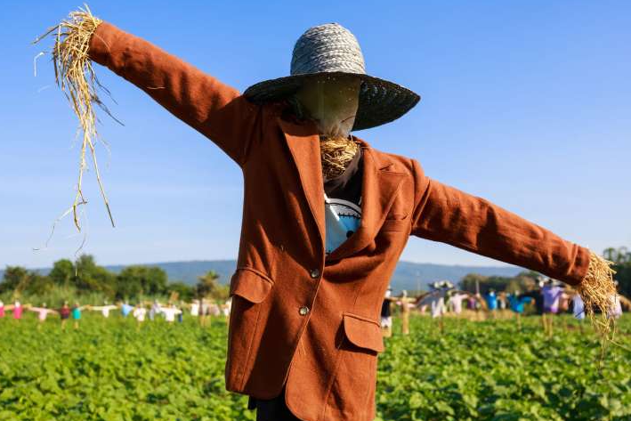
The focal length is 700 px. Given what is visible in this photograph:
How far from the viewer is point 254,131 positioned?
7.12ft

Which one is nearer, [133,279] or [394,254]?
[394,254]

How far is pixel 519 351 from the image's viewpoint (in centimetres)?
1090

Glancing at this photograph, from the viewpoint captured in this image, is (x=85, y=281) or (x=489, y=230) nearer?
(x=489, y=230)

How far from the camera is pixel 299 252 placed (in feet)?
6.68

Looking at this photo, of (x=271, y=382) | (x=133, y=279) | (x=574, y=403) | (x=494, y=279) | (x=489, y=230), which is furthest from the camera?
(x=494, y=279)

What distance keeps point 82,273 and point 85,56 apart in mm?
44773

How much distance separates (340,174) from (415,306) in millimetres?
14829

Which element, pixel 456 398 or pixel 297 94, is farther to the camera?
pixel 456 398

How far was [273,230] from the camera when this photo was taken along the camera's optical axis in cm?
205

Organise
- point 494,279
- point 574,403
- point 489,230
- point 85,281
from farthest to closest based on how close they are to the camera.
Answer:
point 494,279, point 85,281, point 574,403, point 489,230

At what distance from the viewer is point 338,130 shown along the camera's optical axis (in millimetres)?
2245

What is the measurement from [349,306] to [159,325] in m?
20.4

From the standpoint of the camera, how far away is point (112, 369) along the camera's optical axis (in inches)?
322

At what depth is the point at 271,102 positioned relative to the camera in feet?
7.42

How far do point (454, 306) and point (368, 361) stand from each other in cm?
1995

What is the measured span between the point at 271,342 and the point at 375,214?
494 millimetres

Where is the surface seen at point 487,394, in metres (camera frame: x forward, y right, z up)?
(5.96, 1.47, -1.57)

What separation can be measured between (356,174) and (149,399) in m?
5.10

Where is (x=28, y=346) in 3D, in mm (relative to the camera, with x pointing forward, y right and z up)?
(13874, -5713, -2706)

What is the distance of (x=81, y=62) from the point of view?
7.16 ft

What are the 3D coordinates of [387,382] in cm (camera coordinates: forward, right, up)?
(726, 75, -179)

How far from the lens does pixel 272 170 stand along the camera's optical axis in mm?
2100
